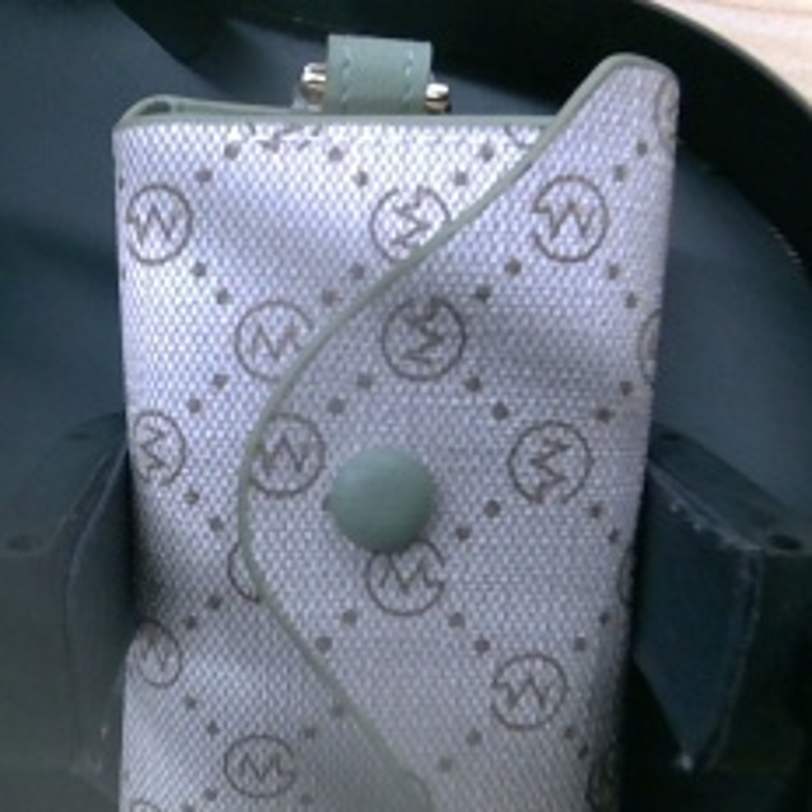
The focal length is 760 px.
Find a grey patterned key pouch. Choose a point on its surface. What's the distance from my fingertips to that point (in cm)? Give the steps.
Where the fingertips would meet: at (356, 463), depth ~ 11.2 cm
Grey patterned key pouch: at (393, 260), depth ~ 7.4 cm
Ahead = object depth - fingertip depth = 7.4 - 11.2 = -3.8 cm
Right of the fingertips ~ 0.1 cm
Down from the fingertips ~ -2.2 cm
Total distance = sqrt(ahead**2 + right**2 + down**2) = sqrt((-3.8)**2 + 0.1**2 + (-2.2)**2) = 4.4 cm
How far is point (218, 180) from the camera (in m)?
0.075
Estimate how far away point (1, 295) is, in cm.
16.6
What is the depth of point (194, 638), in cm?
8.3
